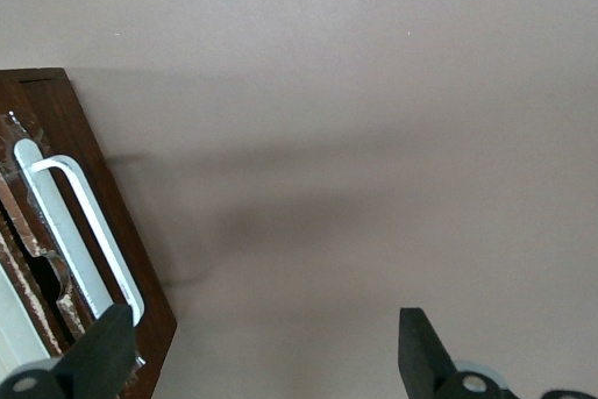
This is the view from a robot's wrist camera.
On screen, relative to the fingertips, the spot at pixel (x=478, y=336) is lower.
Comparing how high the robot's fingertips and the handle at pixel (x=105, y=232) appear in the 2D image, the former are lower.
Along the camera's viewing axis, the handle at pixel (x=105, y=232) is 39.1 centimeters out.
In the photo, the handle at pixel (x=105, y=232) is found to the left of the gripper.
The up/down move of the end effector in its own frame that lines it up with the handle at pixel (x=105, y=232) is 5.9 centimeters down.
